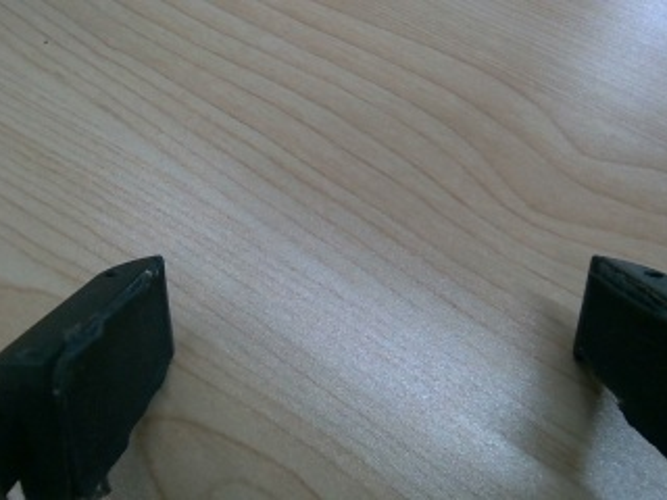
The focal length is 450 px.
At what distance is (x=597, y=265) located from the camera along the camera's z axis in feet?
0.263

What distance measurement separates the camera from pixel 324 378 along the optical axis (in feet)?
0.320

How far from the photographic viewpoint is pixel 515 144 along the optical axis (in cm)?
12.7

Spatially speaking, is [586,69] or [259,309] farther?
[586,69]

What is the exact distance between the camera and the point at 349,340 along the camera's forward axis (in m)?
0.101

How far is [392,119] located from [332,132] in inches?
0.71

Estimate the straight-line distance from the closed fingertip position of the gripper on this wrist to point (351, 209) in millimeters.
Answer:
18

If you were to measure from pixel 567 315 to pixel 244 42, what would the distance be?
124mm

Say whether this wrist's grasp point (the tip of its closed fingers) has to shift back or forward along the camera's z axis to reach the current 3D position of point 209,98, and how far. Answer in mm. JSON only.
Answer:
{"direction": "forward", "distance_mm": 23}

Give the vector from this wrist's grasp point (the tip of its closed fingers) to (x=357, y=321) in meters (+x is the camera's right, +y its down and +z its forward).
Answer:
(-0.003, 0.010, -0.009)

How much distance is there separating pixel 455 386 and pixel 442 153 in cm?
6.3

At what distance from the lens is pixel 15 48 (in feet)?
0.480

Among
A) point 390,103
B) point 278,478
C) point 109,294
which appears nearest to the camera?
point 109,294

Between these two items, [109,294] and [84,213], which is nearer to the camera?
[109,294]

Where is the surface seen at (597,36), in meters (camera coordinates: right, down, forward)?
(0.086, -0.070, 0.147)

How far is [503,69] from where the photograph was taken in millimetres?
140

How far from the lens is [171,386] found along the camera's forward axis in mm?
97

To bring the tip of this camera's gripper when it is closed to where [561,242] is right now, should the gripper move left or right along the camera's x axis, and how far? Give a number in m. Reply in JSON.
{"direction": "right", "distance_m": 0.048}

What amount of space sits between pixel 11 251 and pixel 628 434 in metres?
0.147

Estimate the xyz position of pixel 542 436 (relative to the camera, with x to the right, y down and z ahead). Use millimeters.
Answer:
(43, 38, 92)

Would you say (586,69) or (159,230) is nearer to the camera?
(159,230)

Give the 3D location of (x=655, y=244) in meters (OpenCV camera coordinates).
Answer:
(0.080, -0.001, 0.112)

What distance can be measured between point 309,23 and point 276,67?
2.3 cm

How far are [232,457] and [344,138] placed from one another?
8.5 cm

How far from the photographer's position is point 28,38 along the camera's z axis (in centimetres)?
14.9

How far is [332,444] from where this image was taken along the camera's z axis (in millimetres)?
92

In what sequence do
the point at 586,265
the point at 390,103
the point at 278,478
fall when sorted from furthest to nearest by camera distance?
1. the point at 390,103
2. the point at 586,265
3. the point at 278,478
